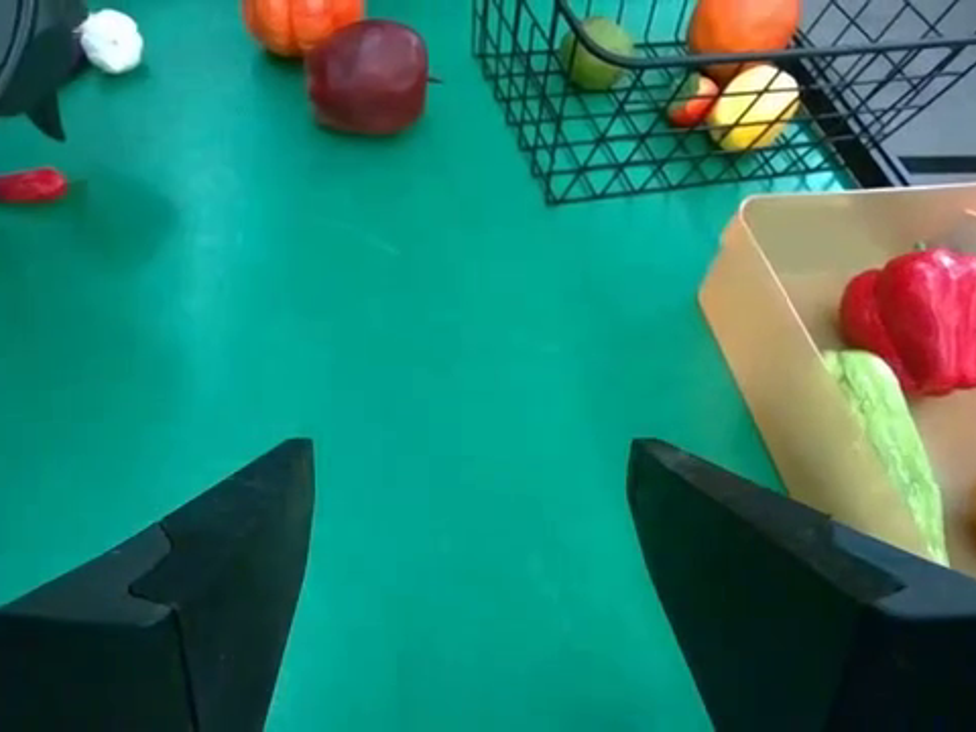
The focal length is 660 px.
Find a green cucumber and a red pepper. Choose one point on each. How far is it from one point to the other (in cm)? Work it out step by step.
Green cucumber: at (865, 377), depth ~ 31.9 cm
Red pepper: at (924, 306), depth ~ 33.6 cm
Gap in the image plane ~ 5.6 cm
Depth gap = 33.6 - 31.9 = 1.7 cm
Total distance = sqrt(gap in the image plane**2 + depth gap**2) = sqrt(5.6**2 + 1.7**2) = 5.9 cm
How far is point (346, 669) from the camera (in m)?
0.268
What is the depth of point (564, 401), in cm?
34.6
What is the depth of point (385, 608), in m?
0.282
